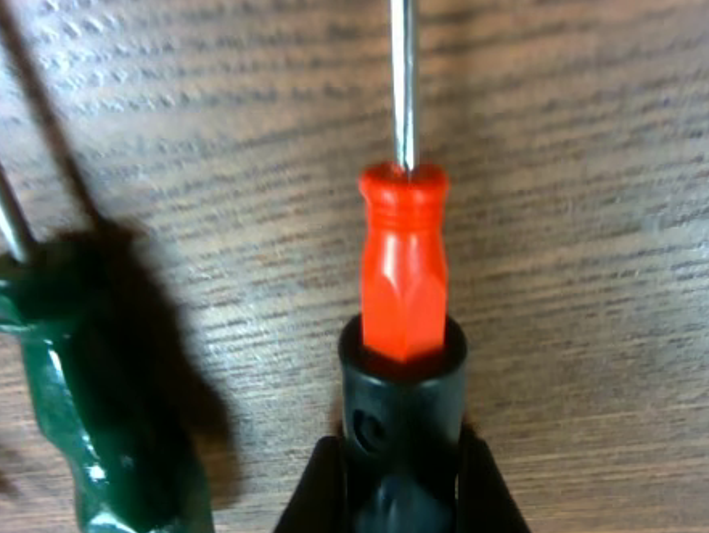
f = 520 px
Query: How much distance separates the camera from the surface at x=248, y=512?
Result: 0.115m
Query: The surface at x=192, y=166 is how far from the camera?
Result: 0.074m
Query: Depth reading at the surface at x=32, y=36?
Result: 0.068m
